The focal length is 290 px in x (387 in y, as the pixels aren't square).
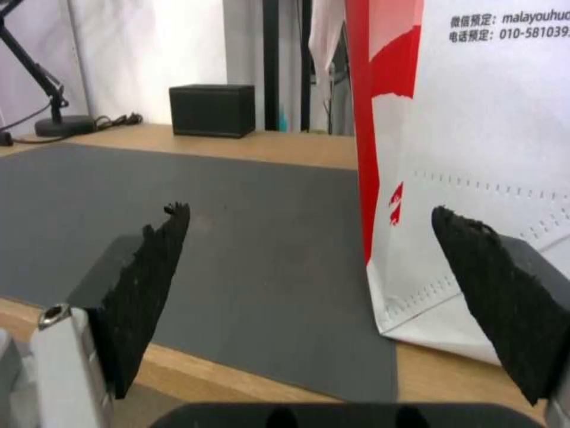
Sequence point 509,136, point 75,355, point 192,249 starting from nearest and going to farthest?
point 75,355 → point 509,136 → point 192,249

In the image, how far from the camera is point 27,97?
1.02 m

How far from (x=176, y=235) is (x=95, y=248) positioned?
31.9cm

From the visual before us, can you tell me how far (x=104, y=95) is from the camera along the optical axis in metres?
0.98

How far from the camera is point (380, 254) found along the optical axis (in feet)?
0.71

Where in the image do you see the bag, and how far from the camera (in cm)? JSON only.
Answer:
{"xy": [475, 179], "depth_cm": 17.7}

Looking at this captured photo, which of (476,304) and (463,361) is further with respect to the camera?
(463,361)

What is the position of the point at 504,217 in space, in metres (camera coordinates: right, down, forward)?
(0.135, 0.001, 0.175)

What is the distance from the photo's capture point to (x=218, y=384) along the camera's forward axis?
193 mm

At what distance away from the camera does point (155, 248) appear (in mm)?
103

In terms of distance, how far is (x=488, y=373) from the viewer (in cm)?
19.7

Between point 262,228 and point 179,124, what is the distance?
53.5 centimetres

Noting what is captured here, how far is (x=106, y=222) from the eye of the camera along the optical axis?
1.380 feet

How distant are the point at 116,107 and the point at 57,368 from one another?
1103 mm

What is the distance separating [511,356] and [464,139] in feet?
0.39

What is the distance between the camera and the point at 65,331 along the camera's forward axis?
0.07m

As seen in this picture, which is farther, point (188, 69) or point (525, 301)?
point (188, 69)

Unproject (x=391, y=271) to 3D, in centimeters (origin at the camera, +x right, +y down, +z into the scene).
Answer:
(7.9, 3.1, 21.3)
